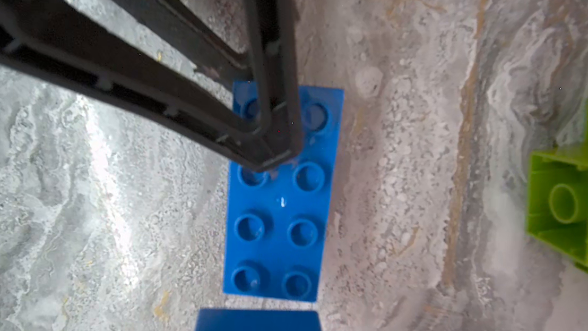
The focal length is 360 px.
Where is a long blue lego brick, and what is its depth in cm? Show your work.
Position in the image: (276, 224)
Edges: (228, 184), (330, 197)
Span in the image = √((330 - 228)² + (197 - 184)²) = 103 px
Actual span ≈ 3.1 cm
Depth = focal length · actual span / span in the image = 360 · 3.1 / 103 = 10.8 cm
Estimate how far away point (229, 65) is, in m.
0.12
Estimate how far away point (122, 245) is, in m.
0.16
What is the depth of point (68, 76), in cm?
6.8
